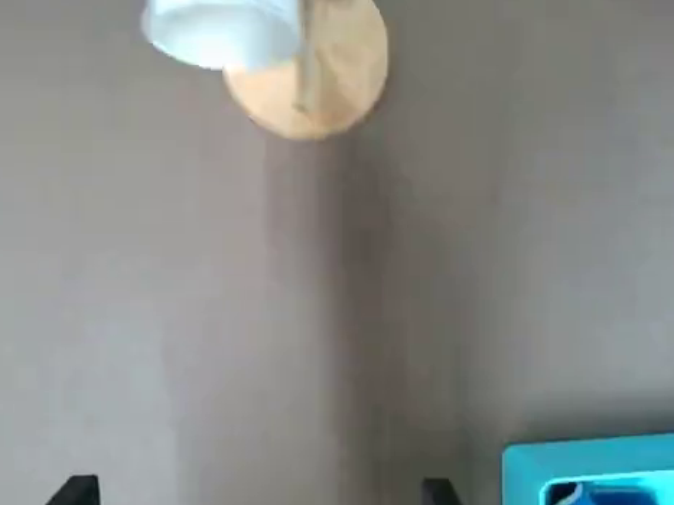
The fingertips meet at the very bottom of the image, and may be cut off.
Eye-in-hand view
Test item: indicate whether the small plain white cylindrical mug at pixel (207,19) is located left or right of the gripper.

Easy: left.

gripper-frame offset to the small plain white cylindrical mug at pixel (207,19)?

Move the gripper 4.6 centimetres to the left, 19.4 centimetres up and 19.3 centimetres forward.

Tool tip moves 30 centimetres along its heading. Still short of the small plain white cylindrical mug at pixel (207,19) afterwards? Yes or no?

No

